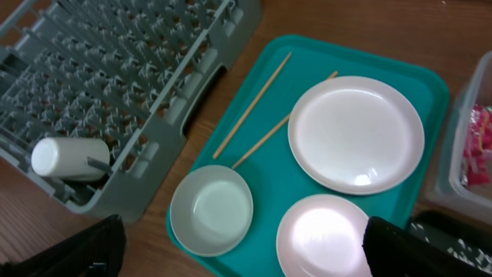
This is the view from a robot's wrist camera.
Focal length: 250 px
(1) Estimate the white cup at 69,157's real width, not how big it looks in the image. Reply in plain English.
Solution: Close to 2.5 in.
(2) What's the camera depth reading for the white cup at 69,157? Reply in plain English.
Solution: I'd say 14.4 in.
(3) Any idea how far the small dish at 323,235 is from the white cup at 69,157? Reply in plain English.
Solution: They're about 14.9 in apart.
